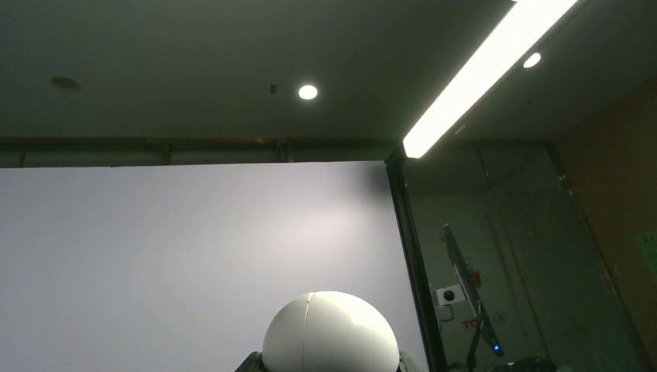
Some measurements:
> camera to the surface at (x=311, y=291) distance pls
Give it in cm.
70.4 centimeters
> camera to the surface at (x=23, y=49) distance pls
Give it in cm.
160.8 centimeters
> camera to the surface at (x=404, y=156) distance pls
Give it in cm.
77.6 centimeters
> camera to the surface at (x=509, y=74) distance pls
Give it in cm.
49.0 centimeters
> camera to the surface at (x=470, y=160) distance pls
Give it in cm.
329.4 centimeters
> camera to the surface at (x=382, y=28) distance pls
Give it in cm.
175.5 centimeters
